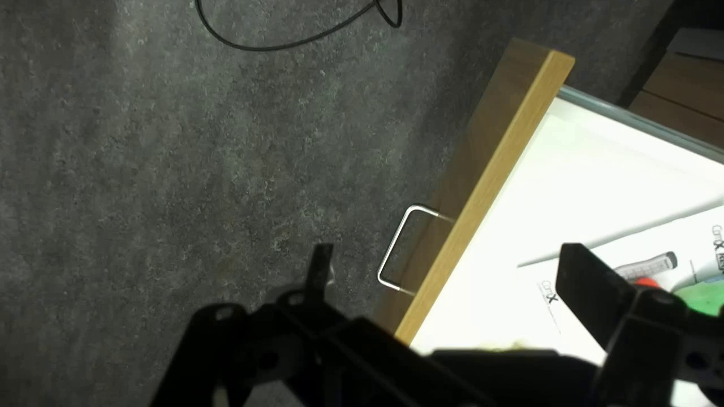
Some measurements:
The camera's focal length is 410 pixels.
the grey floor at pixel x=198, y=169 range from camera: 1.35 m
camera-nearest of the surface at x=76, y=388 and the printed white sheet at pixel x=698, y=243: the printed white sheet at pixel x=698, y=243
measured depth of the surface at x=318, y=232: 1.36 m
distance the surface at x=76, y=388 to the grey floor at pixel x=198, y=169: 1.49 m
